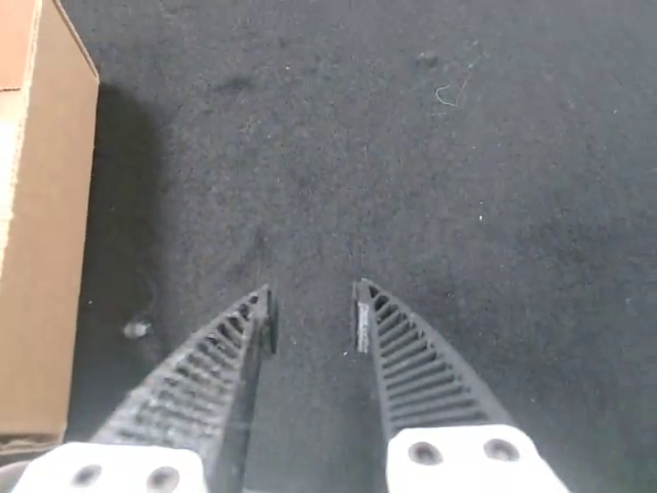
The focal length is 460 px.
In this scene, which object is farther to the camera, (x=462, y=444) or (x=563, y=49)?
(x=563, y=49)

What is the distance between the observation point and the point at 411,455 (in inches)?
3.05

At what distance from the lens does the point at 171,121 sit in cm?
19.5

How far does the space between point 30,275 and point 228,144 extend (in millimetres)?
89

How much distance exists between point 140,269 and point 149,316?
1.8 cm

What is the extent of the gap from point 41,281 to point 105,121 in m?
0.084

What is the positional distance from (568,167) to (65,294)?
19.3 cm

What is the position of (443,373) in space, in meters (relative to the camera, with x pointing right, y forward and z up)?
(0.025, 0.096, -0.027)

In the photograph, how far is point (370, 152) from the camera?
0.628 feet

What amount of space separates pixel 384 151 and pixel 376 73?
0.040 metres

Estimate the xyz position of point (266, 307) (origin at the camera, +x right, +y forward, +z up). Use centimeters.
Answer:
(-1.5, 12.2, -1.8)

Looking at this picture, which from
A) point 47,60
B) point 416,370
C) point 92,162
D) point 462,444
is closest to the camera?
point 462,444

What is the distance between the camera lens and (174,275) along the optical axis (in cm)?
17.0

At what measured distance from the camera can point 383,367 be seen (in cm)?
10.2

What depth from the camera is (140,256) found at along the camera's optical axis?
6.79 inches

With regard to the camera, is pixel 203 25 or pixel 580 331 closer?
pixel 580 331

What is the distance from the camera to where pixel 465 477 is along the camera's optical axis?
0.073 meters

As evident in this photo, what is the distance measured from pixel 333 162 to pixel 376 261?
45 mm

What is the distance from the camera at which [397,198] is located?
184mm

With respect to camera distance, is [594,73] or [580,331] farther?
[594,73]

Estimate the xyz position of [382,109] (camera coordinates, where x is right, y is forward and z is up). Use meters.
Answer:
(0.026, 0.200, 0.056)

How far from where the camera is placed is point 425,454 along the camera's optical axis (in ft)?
0.259

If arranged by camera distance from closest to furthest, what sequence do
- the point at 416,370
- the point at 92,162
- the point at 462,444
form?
the point at 462,444
the point at 416,370
the point at 92,162
